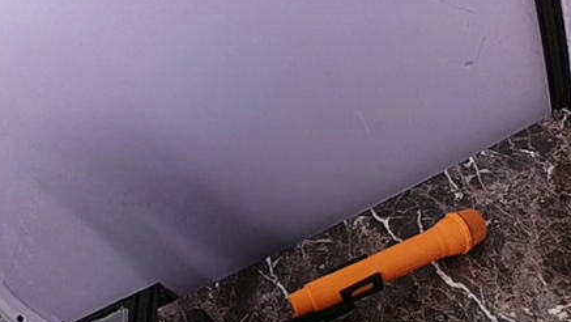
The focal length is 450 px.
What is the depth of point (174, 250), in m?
0.648
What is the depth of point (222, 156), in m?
0.591
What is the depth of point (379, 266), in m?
0.457
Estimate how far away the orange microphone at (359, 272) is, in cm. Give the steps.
Real size ≈ 23.2 cm
Edges: (290, 301), (485, 222)
Size in the image = √((485 − 290)² + (301 − 222)²) = 210 px
Distance from the camera = focal length × real size ÷ size in the image = 450 × 23.2 ÷ 210 = 49.7 cm
